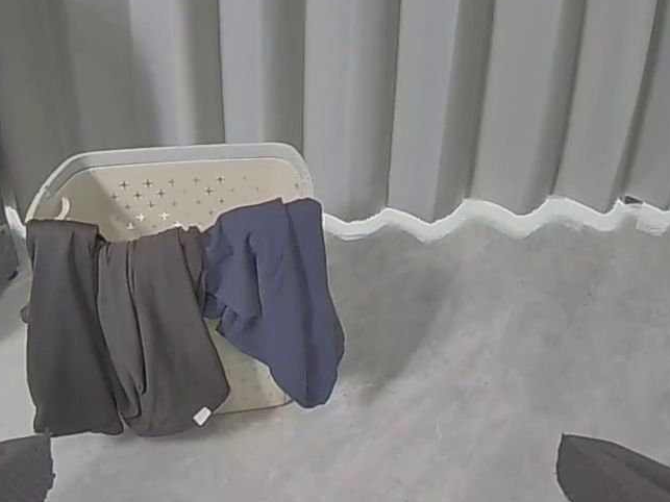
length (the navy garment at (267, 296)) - 23 centimetres
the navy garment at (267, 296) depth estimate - 63 centimetres
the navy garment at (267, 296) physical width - 15 centimetres
